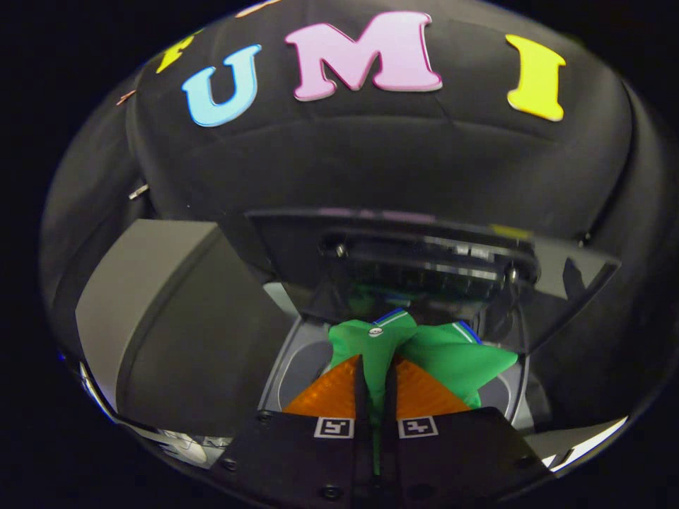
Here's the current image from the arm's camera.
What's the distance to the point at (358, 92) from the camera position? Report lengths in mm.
424 mm
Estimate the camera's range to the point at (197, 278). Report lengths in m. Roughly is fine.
0.23 m
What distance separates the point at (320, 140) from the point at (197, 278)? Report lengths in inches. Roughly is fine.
20 in
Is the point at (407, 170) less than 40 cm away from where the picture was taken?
No
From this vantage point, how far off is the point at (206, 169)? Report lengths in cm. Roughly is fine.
71 cm
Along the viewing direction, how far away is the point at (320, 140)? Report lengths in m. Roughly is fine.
0.56 m
